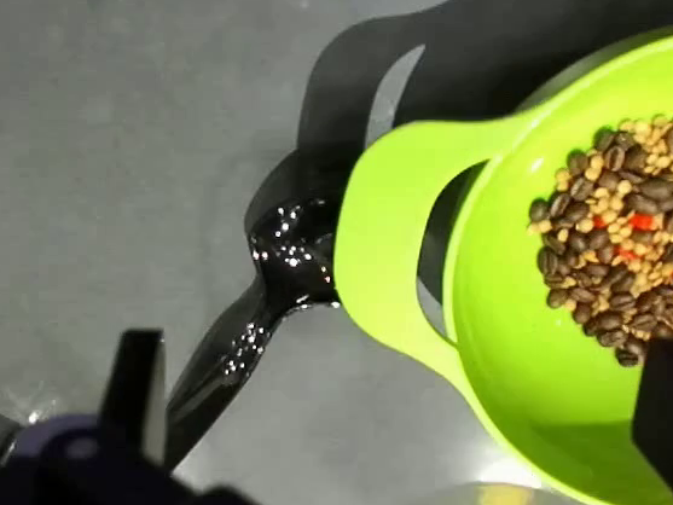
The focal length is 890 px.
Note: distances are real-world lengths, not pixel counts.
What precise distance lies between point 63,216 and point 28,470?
0.314 m

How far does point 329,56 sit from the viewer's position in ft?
1.241

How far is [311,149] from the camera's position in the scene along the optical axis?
15.48 inches

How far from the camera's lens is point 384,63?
14.91 inches

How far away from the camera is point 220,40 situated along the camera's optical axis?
0.378m

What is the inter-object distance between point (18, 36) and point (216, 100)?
0.092 metres

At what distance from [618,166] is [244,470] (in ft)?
0.765

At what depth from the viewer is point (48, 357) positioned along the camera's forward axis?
43.6 centimetres

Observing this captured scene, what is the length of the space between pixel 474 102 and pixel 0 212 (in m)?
0.223

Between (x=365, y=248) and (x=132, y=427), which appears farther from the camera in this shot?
(x=365, y=248)

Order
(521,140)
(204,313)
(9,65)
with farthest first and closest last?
(204,313) → (9,65) → (521,140)

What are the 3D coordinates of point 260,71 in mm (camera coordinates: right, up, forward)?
(-33, 78, 382)

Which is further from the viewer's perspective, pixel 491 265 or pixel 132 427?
pixel 491 265

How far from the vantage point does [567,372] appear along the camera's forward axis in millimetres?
398

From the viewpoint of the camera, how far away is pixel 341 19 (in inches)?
14.68

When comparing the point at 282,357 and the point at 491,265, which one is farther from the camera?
the point at 282,357

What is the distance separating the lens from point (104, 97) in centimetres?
38.8

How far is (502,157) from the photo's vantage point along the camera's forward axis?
0.989 feet

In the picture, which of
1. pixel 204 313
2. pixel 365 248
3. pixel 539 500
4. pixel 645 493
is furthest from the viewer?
pixel 539 500

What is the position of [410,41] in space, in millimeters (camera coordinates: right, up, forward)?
(30, 87, 375)

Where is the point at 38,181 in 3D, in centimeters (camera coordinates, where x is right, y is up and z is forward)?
(-14.0, 3.3, 40.3)

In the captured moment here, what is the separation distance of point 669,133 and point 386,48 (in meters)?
0.119

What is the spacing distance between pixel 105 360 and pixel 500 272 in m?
0.197
